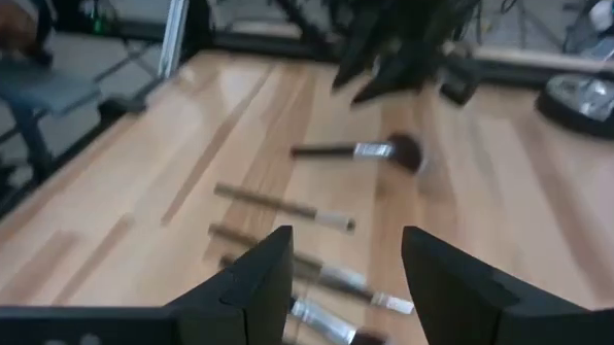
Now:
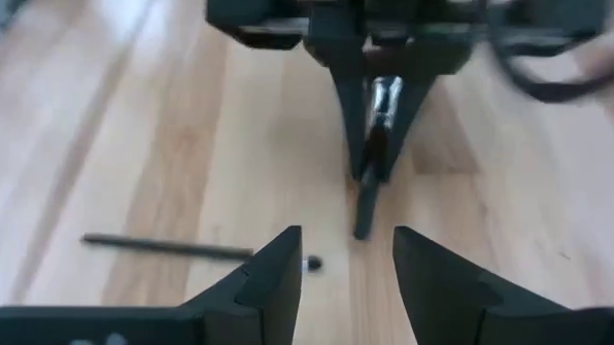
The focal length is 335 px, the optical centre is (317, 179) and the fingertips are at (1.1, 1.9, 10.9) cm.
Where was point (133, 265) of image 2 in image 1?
[242, 207]
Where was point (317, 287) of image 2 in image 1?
[351, 243]
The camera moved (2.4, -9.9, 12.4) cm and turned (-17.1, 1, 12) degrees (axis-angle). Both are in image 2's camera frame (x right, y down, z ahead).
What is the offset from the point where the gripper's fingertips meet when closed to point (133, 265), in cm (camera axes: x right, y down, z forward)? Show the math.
Same point in image 1: (242, 207)
Lens distortion: small
Without the rotation = (242, 207) rotated by (17.1, -1, -12) degrees = (232, 123)
Shift in y = 123 - 265 = -142 px
Pixels from centre = 123 - 179 = -56 px
Depth = (focal length · move down - pixels from centre · move ahead) / shift = (335 · (-9.9) - (-56) · 12.4) / (-142) = (-3316.5 - (-694.4)) / (-142) = -2622.1 / (-142) = 18.5 cm
Right of the camera = (x - centre x) · depth / focal length = (133 - 317) · 18.5 / 335 = -10.2 cm
Down from the camera = (y - centre y) · depth / focal length = (265 - 179) · 18.5 / 335 = 4.7 cm
Offset = (right, down, depth) - fingertips = (-10.2, 4.7, 18.5) - (1.1, 1.9, 10.9) = (-11.3, 2.8, 7.6) cm
Would the fingertips close on that exact spot? no
